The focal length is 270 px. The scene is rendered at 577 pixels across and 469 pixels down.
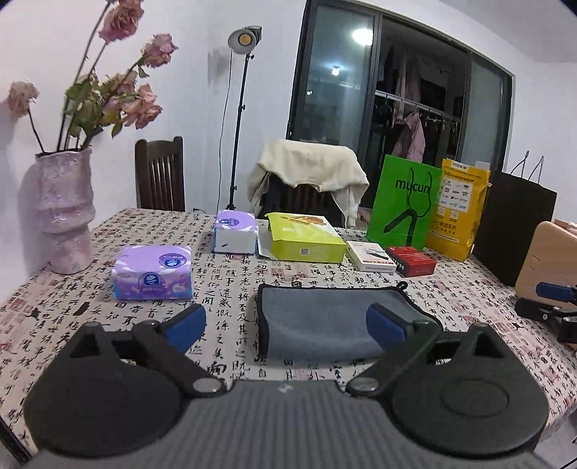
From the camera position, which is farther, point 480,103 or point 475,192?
point 480,103

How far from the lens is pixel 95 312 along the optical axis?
348 millimetres

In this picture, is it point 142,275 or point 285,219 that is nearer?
point 142,275

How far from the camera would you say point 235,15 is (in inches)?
61.80

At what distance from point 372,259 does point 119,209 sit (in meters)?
0.818

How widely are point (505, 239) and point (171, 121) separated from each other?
1462 mm

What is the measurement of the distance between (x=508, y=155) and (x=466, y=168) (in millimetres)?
2496

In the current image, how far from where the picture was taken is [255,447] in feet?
0.130

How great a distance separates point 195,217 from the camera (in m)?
0.821

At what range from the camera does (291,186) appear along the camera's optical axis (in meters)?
1.531

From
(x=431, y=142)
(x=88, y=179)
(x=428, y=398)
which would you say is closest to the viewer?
(x=428, y=398)

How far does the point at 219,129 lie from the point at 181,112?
591 millimetres

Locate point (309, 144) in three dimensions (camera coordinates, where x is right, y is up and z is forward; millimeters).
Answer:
(135, 575, 1539)

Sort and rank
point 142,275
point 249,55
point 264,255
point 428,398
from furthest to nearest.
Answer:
point 249,55
point 264,255
point 142,275
point 428,398

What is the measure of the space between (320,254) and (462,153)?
8.070 ft

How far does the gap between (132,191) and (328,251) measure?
74.6 cm

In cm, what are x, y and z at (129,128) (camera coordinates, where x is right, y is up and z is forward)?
(-54.5, 38.6, 76.0)

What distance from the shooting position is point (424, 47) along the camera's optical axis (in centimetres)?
234.3

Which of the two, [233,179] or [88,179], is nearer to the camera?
[88,179]

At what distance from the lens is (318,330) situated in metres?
0.370

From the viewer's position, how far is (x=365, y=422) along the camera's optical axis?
4.6 centimetres

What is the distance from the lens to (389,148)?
327.0 centimetres

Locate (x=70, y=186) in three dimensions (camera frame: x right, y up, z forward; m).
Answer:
(-0.398, 0.099, 0.370)
